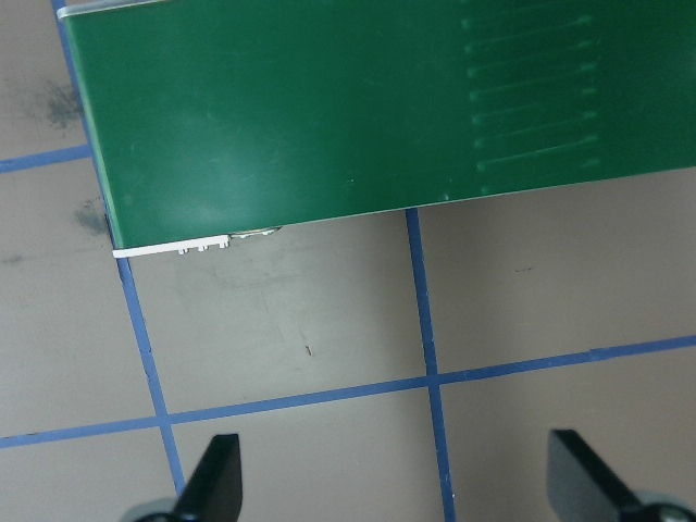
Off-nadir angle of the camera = 12 degrees
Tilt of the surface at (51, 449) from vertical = 90 degrees
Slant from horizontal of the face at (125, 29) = 3 degrees
